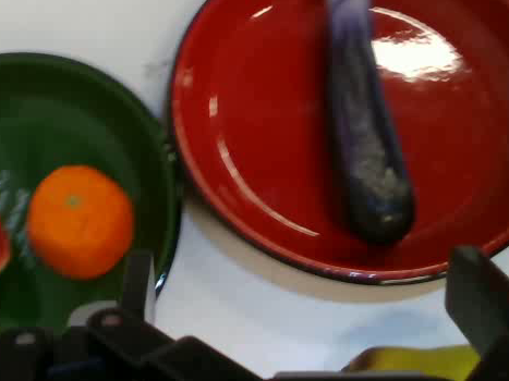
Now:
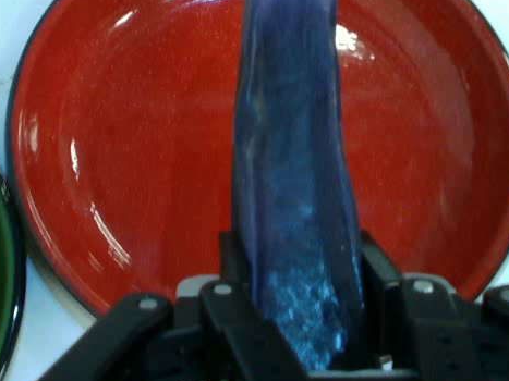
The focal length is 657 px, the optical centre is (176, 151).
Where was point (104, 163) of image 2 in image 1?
[237, 130]
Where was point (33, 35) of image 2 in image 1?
[189, 31]
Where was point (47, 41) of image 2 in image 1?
[199, 36]
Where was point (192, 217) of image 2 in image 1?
[306, 172]
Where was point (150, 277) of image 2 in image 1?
[274, 215]
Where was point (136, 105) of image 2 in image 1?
[262, 87]
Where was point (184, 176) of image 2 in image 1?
[300, 142]
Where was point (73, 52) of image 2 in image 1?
[215, 46]
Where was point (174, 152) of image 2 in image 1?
[292, 124]
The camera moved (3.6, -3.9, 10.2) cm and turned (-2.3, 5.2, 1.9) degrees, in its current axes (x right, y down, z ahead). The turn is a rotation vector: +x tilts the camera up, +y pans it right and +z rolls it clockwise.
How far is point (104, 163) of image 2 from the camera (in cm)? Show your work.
Match in image 1: (237, 130)
Lens distortion: small
With the camera's turn undone = (237, 130) rotated by (2.3, -5.2, -1.9) degrees = (176, 103)
Parallax in x = 176 − 104 = 72 px
Pixels from centre = 176 − 176 = 0 px
Depth = (focal length × move right − pixels from centre × move ahead) ÷ parallax = (657 × 3.6 − 0 × 10.2) ÷ 72 = (2365.2 − 0) ÷ 72 = 2365.2 ÷ 72 = 32.8 cm
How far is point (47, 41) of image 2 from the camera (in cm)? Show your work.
Match in image 1: (199, 36)
Lens distortion: small
With the camera's turn undone = (199, 36) rotated by (2.3, -5.2, -1.9) degrees = (135, 9)
Parallax in x = 135 − 47 = 88 px
Pixels from centre = 135 − 176 = -41 px
Depth = (focal length × move right − pixels from centre × move ahead) ÷ parallax = (657 × 3.6 − (-41) × 10.2) ÷ 88 = (2365.2 − (-418.2)) ÷ 88 = 2783.4 ÷ 88 = 31.6 cm
